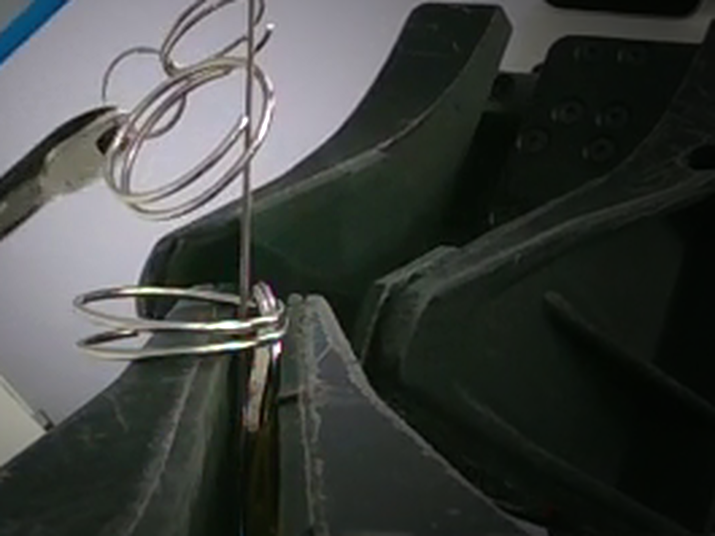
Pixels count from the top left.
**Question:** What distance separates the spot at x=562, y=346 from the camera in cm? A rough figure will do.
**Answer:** The depth is 19 centimeters.

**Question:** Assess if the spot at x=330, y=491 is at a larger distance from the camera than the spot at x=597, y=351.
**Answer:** No.

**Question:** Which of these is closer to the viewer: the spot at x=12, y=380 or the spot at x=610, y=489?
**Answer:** It's the spot at x=610, y=489.

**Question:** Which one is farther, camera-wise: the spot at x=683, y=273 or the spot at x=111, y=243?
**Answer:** The spot at x=111, y=243, I'd say.

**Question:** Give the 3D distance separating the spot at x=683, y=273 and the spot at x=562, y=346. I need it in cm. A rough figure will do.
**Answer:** Close to 4 centimeters.

